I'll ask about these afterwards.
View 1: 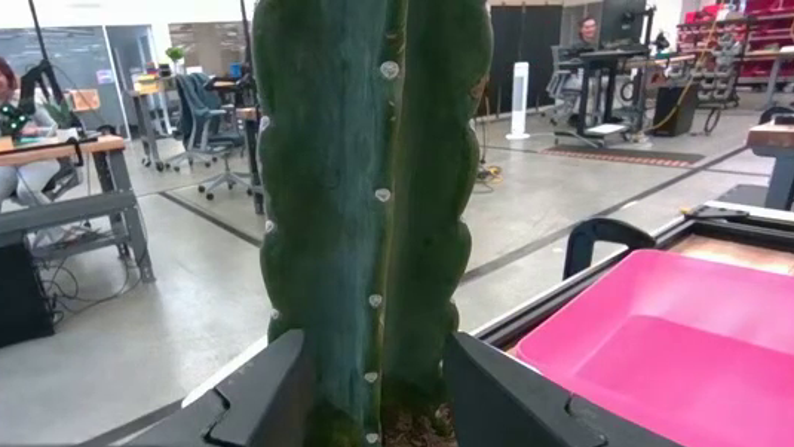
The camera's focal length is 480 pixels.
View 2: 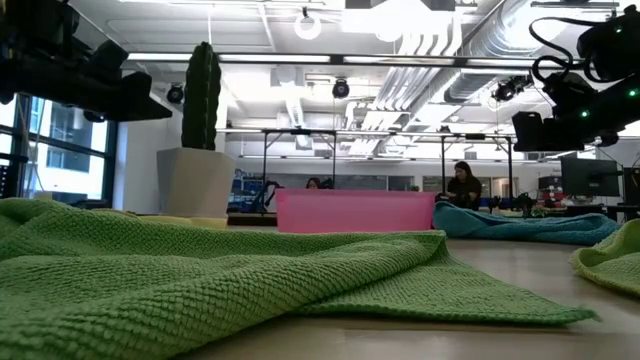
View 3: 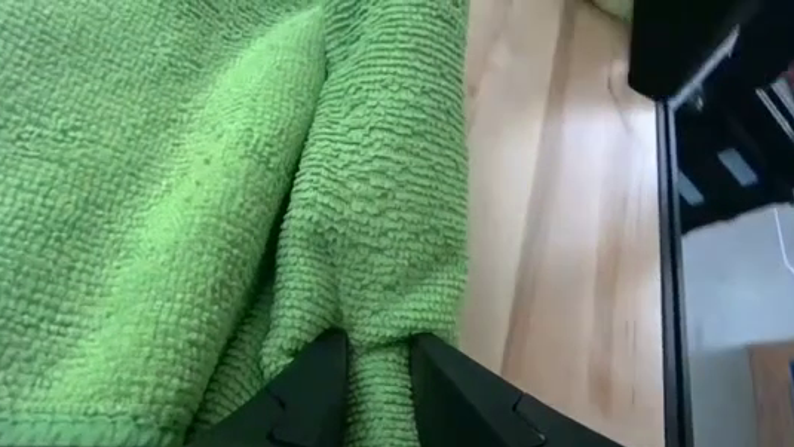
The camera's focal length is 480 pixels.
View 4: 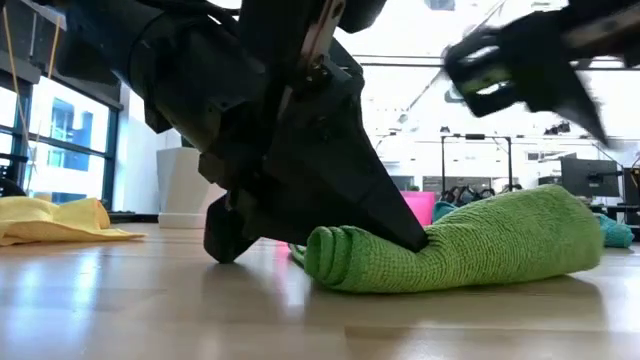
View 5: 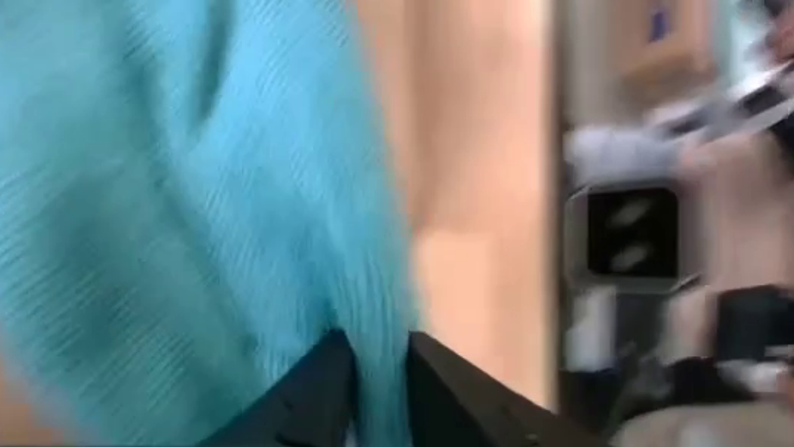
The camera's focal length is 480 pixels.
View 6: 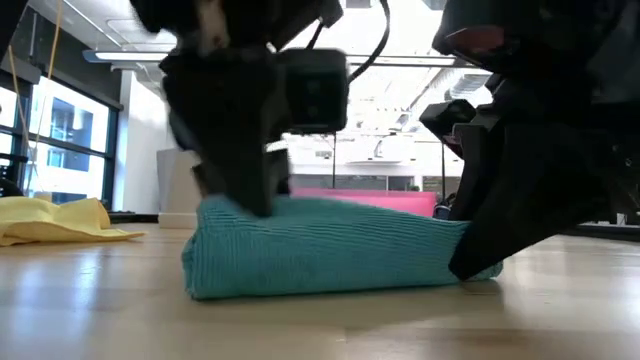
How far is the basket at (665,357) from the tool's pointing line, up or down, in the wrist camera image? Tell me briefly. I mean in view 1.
The basket at (665,357) is 16.1 cm down.
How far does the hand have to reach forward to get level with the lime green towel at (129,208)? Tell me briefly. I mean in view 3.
Close to 0.8 cm.
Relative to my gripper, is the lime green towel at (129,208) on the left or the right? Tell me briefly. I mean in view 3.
Left, judging by the image.
